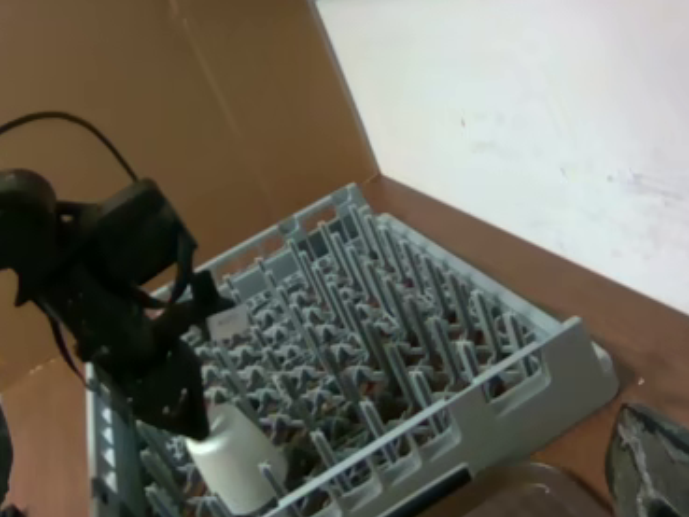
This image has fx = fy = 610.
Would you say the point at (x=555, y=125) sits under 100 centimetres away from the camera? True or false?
True
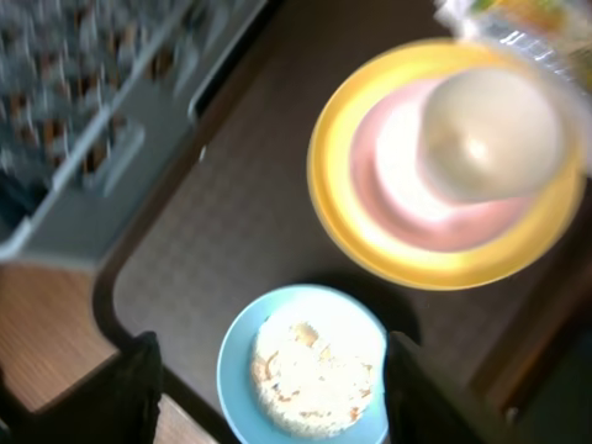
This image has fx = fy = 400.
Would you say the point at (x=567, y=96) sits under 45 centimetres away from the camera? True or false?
True
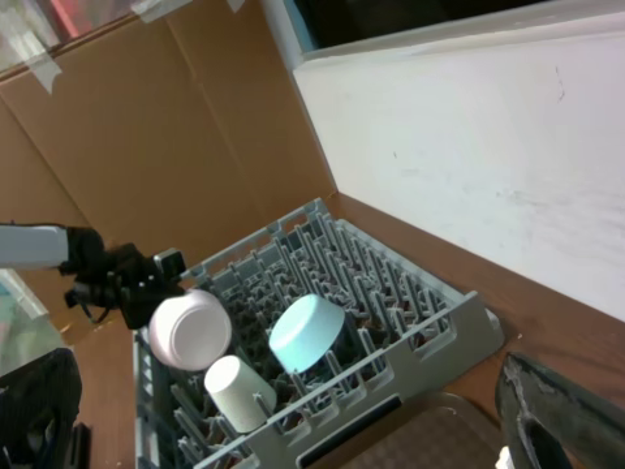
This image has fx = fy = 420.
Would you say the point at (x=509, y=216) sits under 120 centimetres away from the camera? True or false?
True
